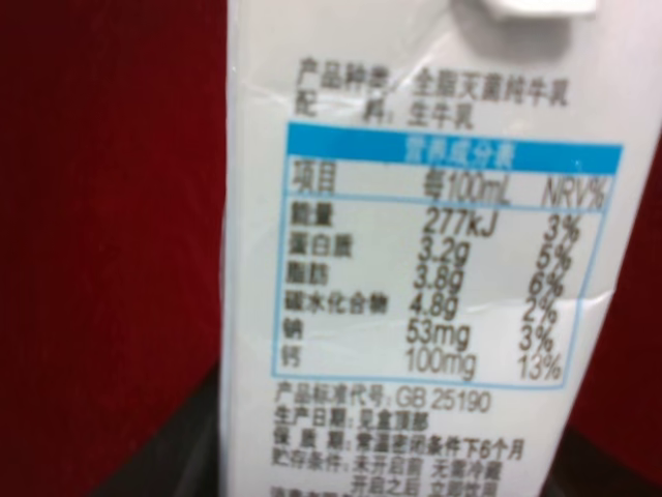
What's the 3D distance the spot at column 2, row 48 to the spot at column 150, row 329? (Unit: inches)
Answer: 9 inches
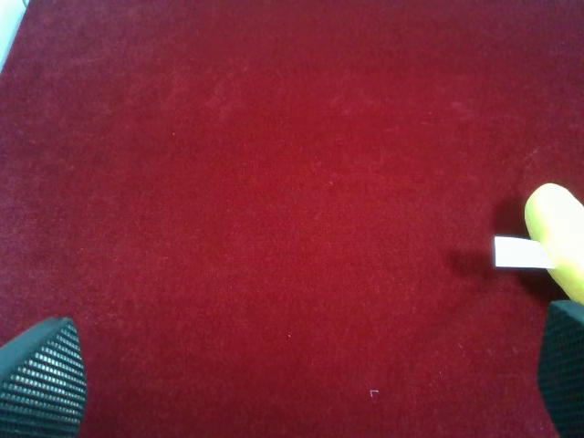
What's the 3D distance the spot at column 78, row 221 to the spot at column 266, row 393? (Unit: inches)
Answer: 8 inches
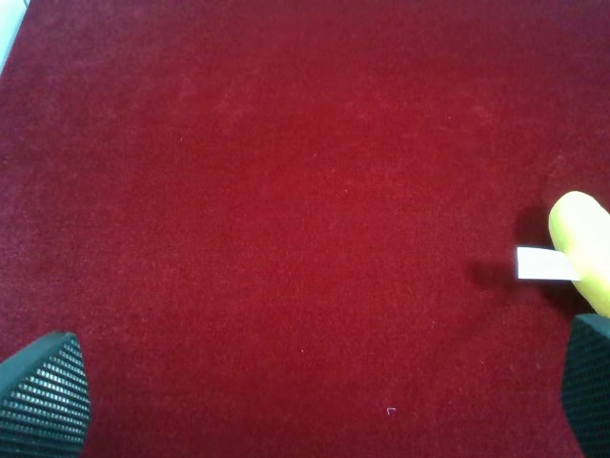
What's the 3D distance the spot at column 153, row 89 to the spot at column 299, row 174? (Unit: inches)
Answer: 6 inches
